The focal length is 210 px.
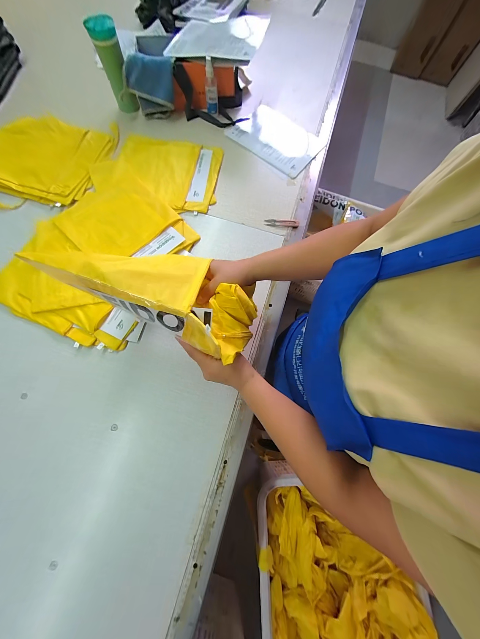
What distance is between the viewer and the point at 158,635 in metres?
0.403

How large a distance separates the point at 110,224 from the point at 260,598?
1762 millimetres

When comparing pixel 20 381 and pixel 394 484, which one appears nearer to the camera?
pixel 394 484

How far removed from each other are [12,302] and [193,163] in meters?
0.639

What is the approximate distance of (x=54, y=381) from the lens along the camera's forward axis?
19.37 inches

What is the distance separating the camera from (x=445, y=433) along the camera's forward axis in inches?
5.49

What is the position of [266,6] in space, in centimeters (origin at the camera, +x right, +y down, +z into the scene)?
(13.6, -160.6, 108.5)

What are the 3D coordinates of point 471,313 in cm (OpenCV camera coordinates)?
(16.7, -0.4, 15.2)

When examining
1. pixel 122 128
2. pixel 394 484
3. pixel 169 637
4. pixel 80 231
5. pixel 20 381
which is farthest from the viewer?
pixel 122 128

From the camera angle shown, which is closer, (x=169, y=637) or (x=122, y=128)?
(x=169, y=637)

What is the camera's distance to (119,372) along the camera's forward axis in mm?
496

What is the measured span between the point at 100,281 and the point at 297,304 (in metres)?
0.486

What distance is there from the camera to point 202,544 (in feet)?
1.357

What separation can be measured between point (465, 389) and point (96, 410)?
0.604m

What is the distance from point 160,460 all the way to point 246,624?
1.196m

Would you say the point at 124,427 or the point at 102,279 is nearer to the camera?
the point at 102,279

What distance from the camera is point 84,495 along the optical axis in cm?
43.7

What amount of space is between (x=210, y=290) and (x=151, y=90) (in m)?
0.747

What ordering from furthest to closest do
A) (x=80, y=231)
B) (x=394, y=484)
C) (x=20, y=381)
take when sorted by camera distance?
(x=80, y=231), (x=20, y=381), (x=394, y=484)

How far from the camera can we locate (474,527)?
0.397 ft

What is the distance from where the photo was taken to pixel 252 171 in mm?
694

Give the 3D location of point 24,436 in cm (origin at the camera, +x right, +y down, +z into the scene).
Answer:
(-47.4, 25.7, 46.5)

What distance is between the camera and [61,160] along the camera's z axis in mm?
649
